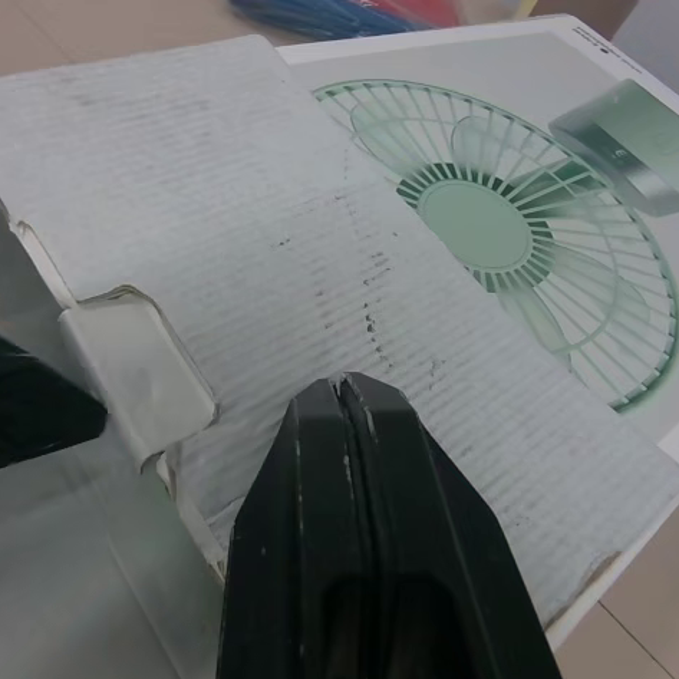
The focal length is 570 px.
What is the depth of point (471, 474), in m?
0.100
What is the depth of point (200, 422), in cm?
9.2
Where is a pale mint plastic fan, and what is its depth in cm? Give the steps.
Position in the image: (536, 223)
Edges: (392, 81), (670, 359)
Span in the image = √((670 - 392)² + (359 - 81)²) = 393 px
True span ≈ 10.3 cm
Depth = focal length × true span / span in the image = 570 × 10.3 / 393 = 14.9 cm
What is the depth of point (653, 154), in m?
0.178
